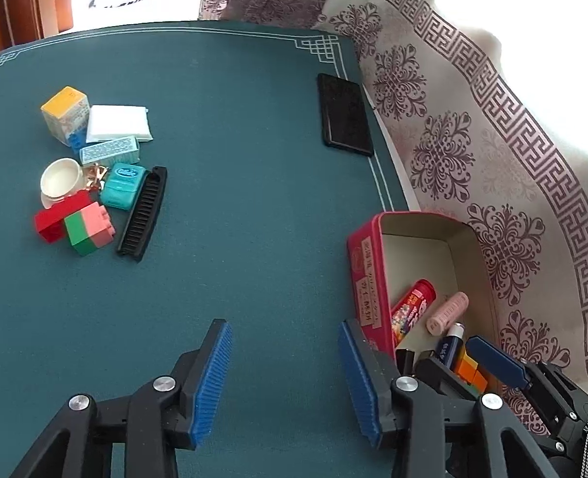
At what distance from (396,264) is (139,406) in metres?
0.33

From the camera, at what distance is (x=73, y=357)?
198mm

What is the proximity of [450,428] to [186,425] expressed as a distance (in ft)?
0.23

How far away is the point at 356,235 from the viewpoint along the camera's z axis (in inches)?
12.44

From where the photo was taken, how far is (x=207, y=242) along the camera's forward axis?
283 mm

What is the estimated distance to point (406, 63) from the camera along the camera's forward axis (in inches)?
14.28

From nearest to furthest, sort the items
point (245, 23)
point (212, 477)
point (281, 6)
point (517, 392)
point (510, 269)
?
point (212, 477), point (517, 392), point (510, 269), point (281, 6), point (245, 23)

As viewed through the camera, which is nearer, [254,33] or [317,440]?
[317,440]

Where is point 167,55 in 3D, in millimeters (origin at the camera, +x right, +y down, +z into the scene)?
(-193, -288, 369)

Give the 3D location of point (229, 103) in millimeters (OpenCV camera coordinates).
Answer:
(-85, -182, 363)

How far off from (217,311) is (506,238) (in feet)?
1.14

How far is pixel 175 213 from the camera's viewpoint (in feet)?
0.93

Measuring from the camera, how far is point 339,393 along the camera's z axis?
265 mm

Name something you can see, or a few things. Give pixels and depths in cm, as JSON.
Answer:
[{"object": "white cup", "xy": [59, 177], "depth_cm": 23.5}, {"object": "red tin box", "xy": [362, 266], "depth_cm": 29.9}, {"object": "teal box", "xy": [121, 184], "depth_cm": 25.9}, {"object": "black phone", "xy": [345, 116], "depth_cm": 41.1}, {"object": "green mat", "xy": [214, 145], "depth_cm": 33.0}, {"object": "black comb", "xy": [142, 213], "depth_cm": 26.0}]

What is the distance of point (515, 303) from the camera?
28.4 cm

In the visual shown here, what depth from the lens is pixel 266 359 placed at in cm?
25.8

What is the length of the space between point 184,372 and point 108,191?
0.25 meters

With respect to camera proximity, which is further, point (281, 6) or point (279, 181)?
point (281, 6)
